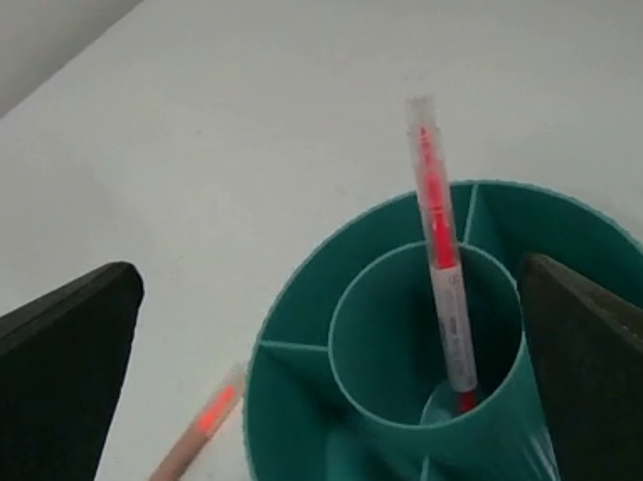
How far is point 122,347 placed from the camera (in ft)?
0.469

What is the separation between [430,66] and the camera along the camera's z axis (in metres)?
0.440

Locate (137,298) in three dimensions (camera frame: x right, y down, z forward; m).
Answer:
(-0.042, 0.013, 0.154)

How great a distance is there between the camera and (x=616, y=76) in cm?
37.0

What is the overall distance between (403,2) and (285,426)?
35.2 centimetres

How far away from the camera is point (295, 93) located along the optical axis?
0.483m

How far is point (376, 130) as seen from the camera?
426 mm

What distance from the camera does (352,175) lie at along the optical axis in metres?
0.412

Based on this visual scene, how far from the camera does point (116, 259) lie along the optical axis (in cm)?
46.0

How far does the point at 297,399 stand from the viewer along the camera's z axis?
0.269m

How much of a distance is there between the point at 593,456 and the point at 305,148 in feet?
1.160

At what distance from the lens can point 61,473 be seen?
0.378ft

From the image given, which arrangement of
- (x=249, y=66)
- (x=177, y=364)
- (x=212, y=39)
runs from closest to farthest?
(x=177, y=364)
(x=249, y=66)
(x=212, y=39)

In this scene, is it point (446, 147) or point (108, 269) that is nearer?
point (108, 269)

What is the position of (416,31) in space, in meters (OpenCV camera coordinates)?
(0.069, -0.151, 0.467)

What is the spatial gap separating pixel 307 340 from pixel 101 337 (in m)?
0.146

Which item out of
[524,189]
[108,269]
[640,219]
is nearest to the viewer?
[108,269]

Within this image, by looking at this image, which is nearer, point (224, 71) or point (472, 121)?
point (472, 121)

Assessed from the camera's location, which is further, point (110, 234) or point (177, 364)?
point (110, 234)

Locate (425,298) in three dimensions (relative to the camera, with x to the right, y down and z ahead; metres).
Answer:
(0.036, 0.020, 0.233)

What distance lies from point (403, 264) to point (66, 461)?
132 mm

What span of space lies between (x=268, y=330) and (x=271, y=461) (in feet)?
0.154

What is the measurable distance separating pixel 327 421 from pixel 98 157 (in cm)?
34.9
